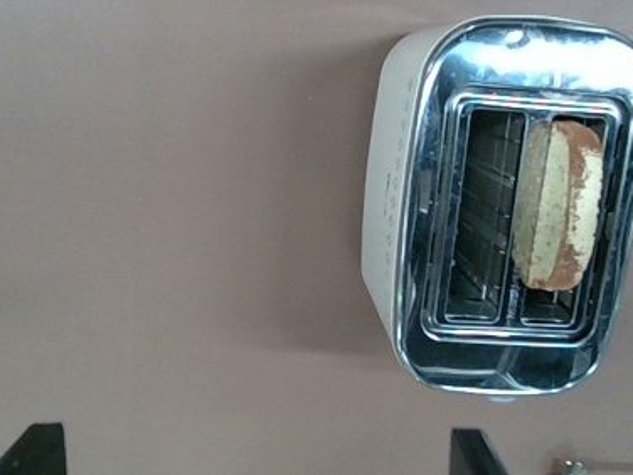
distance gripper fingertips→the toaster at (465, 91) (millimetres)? About 287 mm.
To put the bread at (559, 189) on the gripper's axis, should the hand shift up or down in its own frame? Up.
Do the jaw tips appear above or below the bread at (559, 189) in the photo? Below.
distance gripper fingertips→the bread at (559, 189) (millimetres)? About 280 mm.
